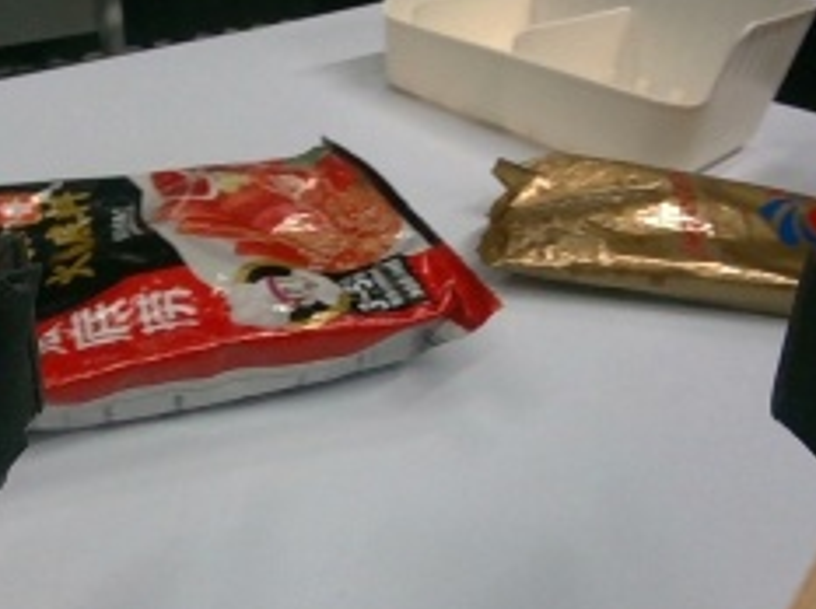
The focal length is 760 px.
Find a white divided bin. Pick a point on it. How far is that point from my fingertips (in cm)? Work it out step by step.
Where the fingertips would meet: at (401, 292), depth ≈ 11.4 cm
White divided bin: at (611, 54), depth ≈ 51.3 cm
Ahead = object depth - fingertip depth = 51.3 - 11.4 = 39.9 cm
Right of the fingertips ≈ 17.6 cm
Down from the fingertips ≈ -13.5 cm
Total distance = sqrt(ahead^2 + right^2 + down^2) = sqrt(39.9^2 + 17.6^2 + (-13.5)^2) = 45.7 cm
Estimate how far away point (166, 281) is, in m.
0.253
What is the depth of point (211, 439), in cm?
24.2
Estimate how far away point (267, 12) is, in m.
2.667
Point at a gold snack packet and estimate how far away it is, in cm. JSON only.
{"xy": [695, 236], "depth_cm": 31.9}
